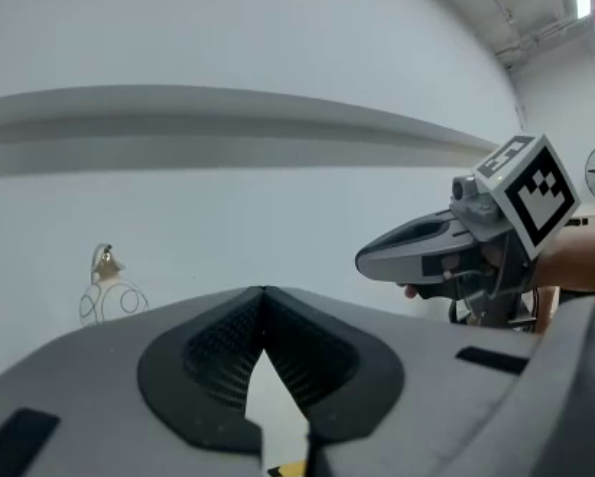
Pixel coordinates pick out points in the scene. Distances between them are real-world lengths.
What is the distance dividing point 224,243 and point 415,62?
1.031 metres

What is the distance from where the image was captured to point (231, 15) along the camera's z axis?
1.128 ft

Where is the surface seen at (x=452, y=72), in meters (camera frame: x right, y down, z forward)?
(0.911, -0.836, 0.873)

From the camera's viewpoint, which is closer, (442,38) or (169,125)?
(169,125)

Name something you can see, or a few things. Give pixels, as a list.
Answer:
- knife (292, 471)

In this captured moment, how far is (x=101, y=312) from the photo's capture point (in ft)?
0.909

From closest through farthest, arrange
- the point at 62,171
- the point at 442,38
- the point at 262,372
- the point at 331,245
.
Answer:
the point at 62,171, the point at 262,372, the point at 331,245, the point at 442,38

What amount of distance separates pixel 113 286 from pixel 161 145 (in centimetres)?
37.1

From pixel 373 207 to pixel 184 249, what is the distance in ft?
2.201

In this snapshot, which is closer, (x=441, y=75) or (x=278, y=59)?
(x=278, y=59)

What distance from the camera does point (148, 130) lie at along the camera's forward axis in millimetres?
440

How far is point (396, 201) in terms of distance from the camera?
889mm

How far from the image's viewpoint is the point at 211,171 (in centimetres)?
53.7

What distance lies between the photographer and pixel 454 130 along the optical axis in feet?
2.796

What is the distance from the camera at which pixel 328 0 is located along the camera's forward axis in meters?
0.473

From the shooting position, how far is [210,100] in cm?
41.4

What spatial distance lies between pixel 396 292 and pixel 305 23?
1.044m

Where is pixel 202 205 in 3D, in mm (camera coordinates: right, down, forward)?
(-249, -79, 537)
